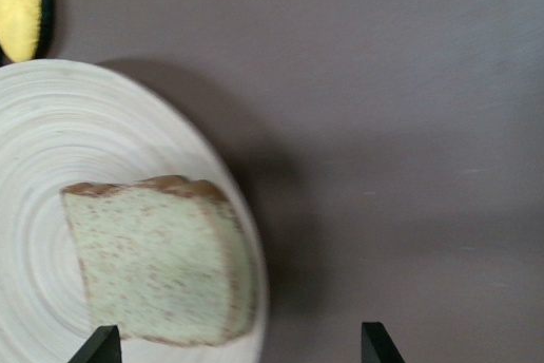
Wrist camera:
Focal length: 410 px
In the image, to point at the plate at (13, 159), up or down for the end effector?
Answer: Up.
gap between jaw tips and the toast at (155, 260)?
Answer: 121mm.
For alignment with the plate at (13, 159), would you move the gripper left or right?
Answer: Left.
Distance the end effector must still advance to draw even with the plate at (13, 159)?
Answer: 155mm.
